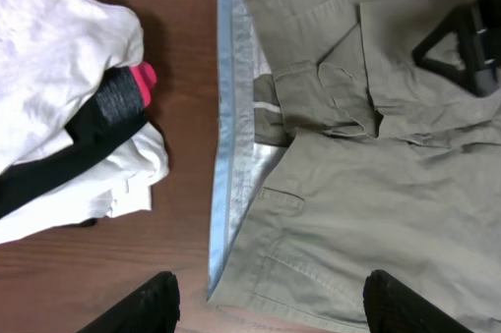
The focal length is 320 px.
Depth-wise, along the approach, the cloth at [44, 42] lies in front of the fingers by 0.185 m.
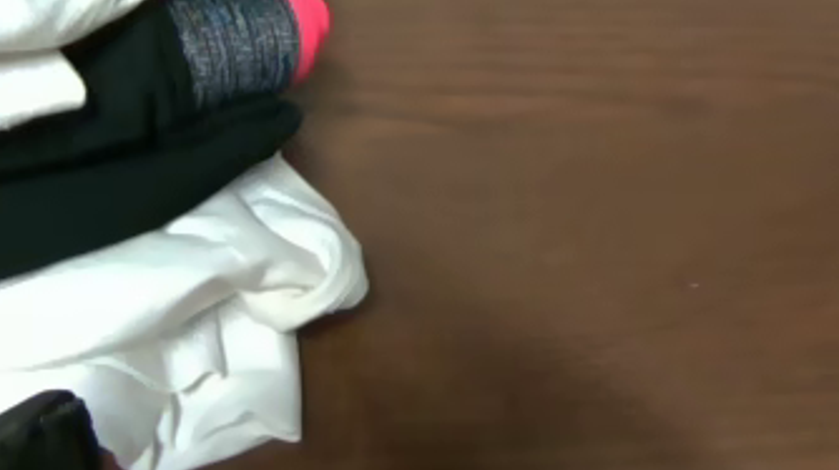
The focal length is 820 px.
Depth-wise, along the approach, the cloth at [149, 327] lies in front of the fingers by 0.096 m.
